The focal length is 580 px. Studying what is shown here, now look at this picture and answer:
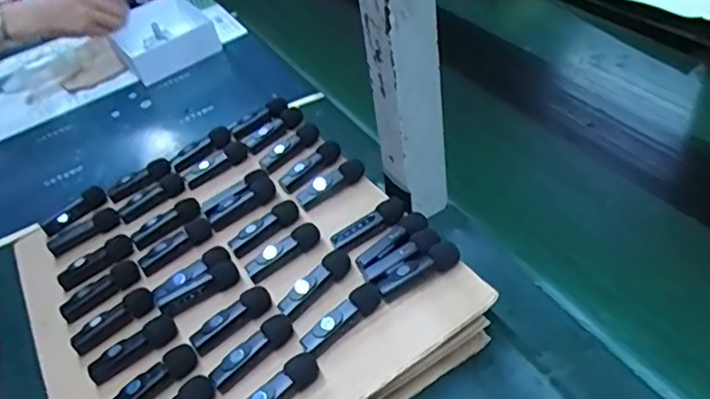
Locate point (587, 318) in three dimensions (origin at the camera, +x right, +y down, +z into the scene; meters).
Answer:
(0.174, 0.089, 0.433)

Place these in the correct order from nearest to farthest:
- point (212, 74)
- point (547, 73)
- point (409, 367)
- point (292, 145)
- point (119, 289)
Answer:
point (409, 367)
point (119, 289)
point (292, 145)
point (547, 73)
point (212, 74)

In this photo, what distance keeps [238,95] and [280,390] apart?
0.468 m

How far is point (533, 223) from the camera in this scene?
520mm

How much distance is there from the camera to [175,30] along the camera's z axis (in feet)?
2.772

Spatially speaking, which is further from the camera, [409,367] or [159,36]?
[159,36]

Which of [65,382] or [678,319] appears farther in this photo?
[65,382]

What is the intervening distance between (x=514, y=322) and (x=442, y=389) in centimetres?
7.7

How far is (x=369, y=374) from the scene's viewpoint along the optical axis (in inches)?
14.94

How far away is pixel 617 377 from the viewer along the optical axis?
0.393 meters

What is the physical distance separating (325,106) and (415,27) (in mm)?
311

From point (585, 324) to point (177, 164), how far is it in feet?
1.283

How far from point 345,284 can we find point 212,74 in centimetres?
47.1

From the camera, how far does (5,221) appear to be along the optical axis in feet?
2.099

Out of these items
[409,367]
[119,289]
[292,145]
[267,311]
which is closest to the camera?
[409,367]

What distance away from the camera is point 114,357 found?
1.367 ft

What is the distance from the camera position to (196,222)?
0.499 m

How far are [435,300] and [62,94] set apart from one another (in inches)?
26.44

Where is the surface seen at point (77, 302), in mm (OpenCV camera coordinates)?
(-224, 83, 468)

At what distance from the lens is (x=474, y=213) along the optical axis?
520mm

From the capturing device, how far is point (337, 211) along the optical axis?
1.606 ft

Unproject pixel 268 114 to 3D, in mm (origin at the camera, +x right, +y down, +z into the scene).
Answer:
(-89, -87, 592)

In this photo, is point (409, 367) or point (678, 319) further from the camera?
point (678, 319)
